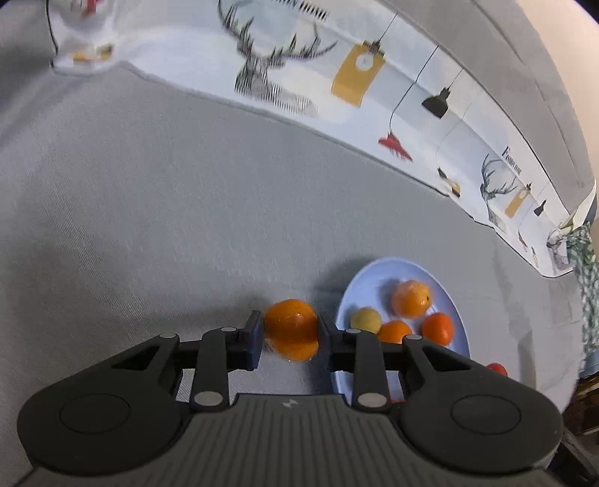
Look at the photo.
Operator: Tell me the distance from the camera to the surface at column 465, row 305. Give it in cm. Use a full sentence.
Robot: The z-distance from the camera to the surface at column 465, row 305 is 34.7 centimeters.
Operator: Give the depth of the light blue plate at column 359, row 284 relative to the camera. Give it in cm. Use a full sentence.
Robot: From the viewpoint of this photo, the light blue plate at column 359, row 284 is 24.9 centimeters away.
Operator: How far off is the surface at column 367, row 310 from whoever took this picture (cm)? Use a full sentence.
Robot: The camera depth at the surface at column 367, row 310 is 22.3 centimeters.
Operator: What is the distance between the camera and the surface at column 419, row 471 (cm)? Use a full sentence.
Robot: From the lens, the surface at column 419, row 471 is about 3.6 centimeters away.
Operator: If I'm looking through this camera, how far away is the surface at column 453, row 146 (cm)? Use a full sentence.
Robot: From the look of it, the surface at column 453, row 146 is 48.8 centimeters from the camera.
Operator: Does the surface at column 326, row 329 appear deeper in the image than the surface at column 507, row 176? (yes/no)
Robot: No.
